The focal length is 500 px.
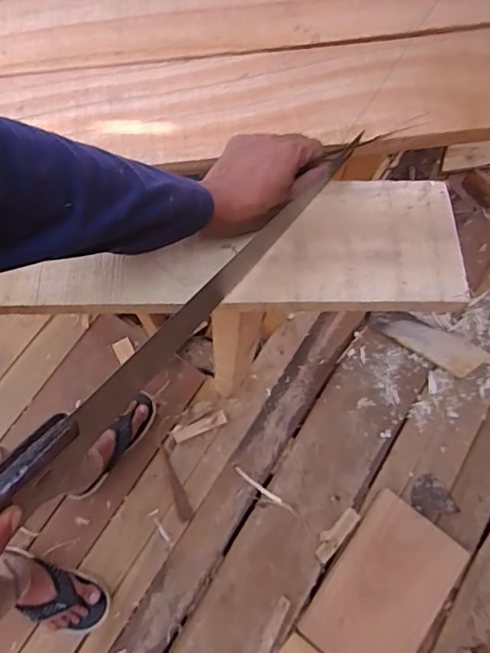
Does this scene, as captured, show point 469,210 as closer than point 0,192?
No

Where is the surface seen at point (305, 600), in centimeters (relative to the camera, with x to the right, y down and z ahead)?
(12.2, 55.3, 108.4)

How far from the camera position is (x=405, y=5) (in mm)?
506

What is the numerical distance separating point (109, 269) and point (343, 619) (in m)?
0.946

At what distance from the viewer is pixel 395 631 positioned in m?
1.048

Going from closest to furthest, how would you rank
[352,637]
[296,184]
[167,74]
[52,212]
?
[52,212]
[296,184]
[167,74]
[352,637]

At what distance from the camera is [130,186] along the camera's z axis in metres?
0.326

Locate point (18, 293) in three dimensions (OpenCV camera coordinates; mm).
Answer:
(-195, -29, 425)

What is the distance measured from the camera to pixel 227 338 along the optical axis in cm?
71.4

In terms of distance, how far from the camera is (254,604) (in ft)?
3.546

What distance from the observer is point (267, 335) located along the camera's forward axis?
1230 millimetres

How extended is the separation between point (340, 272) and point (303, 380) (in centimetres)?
77.5

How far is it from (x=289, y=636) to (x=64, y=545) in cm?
49.5

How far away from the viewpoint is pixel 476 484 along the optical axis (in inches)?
46.50

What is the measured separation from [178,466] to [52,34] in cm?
89.4

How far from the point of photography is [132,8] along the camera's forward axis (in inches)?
19.67

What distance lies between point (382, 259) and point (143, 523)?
2.925ft

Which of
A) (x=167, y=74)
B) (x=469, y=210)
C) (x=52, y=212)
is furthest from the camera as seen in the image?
(x=469, y=210)

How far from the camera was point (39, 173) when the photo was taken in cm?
26.7

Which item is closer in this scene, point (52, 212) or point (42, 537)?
point (52, 212)

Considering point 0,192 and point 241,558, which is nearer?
point 0,192

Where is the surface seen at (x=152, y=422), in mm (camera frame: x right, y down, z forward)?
(-210, 214, 1156)

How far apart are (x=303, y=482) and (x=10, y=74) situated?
3.177 feet
